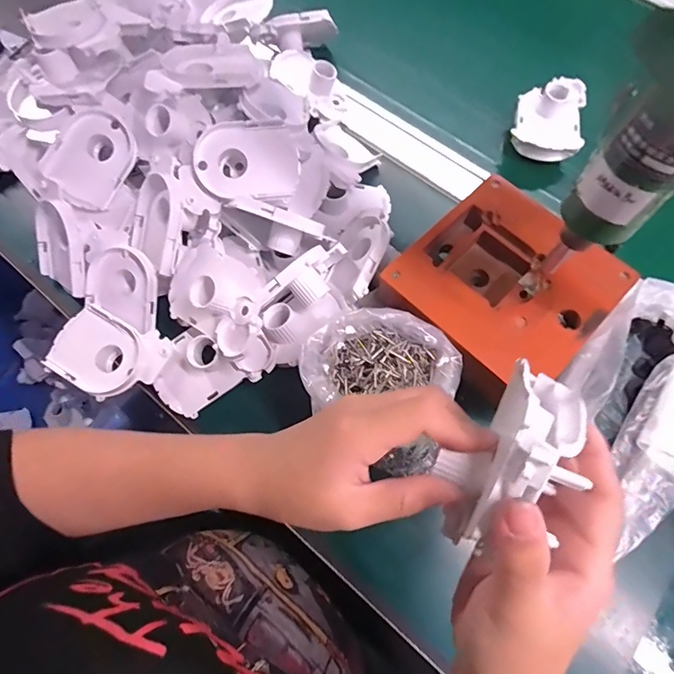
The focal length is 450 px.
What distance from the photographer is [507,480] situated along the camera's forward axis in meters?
0.186

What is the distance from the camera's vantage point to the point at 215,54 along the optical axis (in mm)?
412

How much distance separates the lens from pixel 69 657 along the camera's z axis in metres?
0.189

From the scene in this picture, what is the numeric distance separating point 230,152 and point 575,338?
1.053 feet

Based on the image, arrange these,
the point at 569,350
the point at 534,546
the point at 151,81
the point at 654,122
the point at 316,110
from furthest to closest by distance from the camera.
the point at 316,110, the point at 151,81, the point at 569,350, the point at 654,122, the point at 534,546

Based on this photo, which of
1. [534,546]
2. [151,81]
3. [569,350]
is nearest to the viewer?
[534,546]

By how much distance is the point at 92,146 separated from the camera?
0.416 meters

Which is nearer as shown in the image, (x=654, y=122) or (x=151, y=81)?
(x=654, y=122)

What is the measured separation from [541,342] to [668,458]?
0.143 m

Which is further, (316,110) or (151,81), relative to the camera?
(316,110)

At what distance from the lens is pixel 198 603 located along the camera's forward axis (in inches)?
11.32

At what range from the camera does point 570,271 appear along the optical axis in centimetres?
36.0

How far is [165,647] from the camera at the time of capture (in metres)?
0.207

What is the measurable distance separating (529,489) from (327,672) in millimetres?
242

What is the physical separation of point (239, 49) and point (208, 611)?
46.6 centimetres

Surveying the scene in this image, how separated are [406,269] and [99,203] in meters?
0.293

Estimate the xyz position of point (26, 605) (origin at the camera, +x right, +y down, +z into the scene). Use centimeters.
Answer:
(-13.7, 11.8, 19.8)

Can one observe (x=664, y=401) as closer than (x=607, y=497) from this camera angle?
No

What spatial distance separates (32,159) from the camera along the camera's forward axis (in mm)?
419

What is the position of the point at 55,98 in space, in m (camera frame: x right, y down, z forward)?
(-0.252, -0.213, 0.401)

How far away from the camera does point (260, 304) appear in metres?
0.356

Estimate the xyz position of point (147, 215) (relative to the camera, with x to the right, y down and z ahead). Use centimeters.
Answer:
(-17.0, -10.9, 40.4)

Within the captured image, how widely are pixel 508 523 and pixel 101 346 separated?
34.6 cm
